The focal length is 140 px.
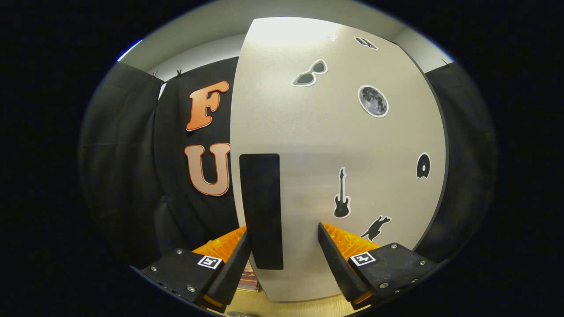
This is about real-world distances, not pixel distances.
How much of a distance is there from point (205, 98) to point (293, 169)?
739mm

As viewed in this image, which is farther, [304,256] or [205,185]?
[205,185]

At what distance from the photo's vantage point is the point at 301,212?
0.428ft

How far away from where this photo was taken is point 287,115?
0.13 metres

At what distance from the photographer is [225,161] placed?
0.60 meters

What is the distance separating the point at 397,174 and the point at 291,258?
6.89 inches

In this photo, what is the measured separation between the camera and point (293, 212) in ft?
0.43

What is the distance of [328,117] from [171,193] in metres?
0.87

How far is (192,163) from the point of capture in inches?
24.43

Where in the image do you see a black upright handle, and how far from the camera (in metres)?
(260, 211), 0.114 metres

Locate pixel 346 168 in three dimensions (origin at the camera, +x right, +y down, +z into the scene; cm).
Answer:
(6.3, 0.8, 13.0)

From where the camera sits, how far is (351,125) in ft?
0.42

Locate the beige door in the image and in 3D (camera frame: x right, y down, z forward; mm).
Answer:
[335, 145], at (51, -18, 128)

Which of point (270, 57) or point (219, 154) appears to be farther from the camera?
point (219, 154)

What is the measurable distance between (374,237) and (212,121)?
741 mm

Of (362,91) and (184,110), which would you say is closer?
(362,91)

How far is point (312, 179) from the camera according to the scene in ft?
0.42

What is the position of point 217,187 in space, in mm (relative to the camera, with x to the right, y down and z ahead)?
(-321, 140, 621)

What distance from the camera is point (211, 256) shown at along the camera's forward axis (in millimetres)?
67
